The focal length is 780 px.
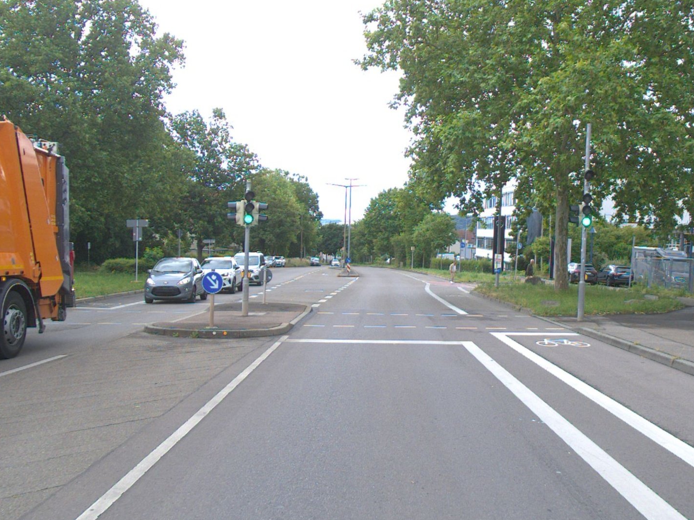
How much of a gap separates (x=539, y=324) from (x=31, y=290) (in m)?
11.3

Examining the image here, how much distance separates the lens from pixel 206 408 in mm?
8075

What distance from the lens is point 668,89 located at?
2663 cm

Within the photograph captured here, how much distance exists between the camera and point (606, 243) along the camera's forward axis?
64944 mm

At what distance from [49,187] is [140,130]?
101ft

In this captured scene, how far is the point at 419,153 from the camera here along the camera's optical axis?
89.9 feet

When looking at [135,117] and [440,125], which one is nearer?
[440,125]

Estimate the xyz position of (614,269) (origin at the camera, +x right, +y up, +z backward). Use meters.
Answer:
(18.50, -0.66, -53.33)

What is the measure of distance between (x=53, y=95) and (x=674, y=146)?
29166 millimetres

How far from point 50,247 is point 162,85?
29.8 m

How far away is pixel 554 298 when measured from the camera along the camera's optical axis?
977 inches

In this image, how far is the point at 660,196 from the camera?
2964cm

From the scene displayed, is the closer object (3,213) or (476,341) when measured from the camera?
(3,213)

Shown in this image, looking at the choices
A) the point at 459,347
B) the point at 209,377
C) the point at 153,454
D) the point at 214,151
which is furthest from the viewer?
the point at 214,151

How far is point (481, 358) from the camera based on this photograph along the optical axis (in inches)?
479

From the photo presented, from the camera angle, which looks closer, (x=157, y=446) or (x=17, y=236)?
(x=157, y=446)

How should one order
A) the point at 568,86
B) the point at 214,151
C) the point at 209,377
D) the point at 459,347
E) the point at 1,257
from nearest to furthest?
the point at 209,377 → the point at 1,257 → the point at 459,347 → the point at 568,86 → the point at 214,151

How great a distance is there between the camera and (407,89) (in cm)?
2621

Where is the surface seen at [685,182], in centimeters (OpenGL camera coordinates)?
(1034, 227, -2348)

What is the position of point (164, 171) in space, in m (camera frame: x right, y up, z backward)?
(-9.63, 4.45, -42.16)

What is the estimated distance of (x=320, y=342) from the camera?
565 inches

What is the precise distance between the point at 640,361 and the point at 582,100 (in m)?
12.0

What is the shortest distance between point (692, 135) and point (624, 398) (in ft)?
64.7
